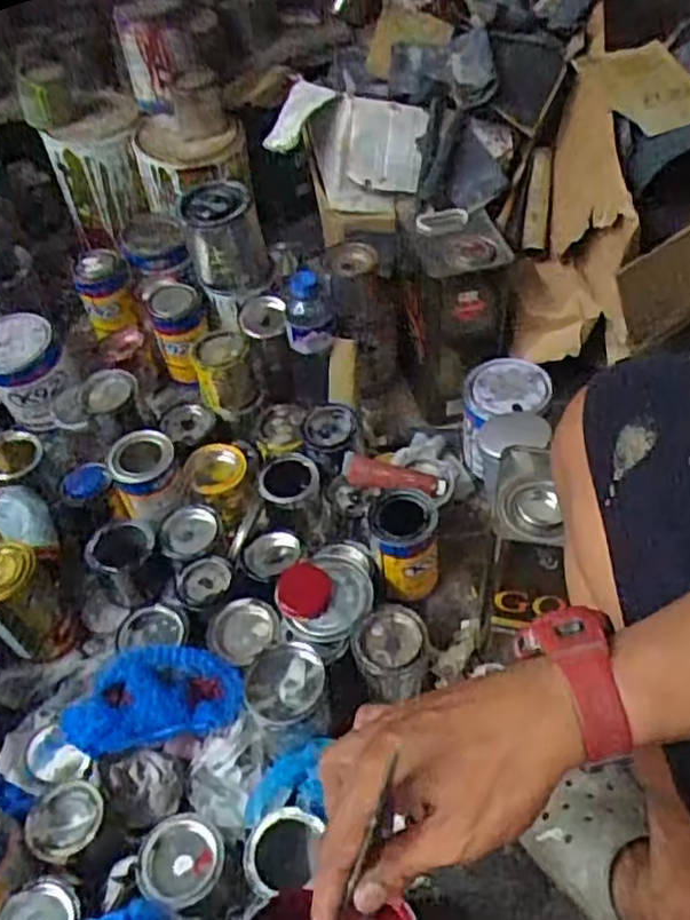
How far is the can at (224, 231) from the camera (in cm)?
100.4
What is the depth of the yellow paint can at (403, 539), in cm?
85.1
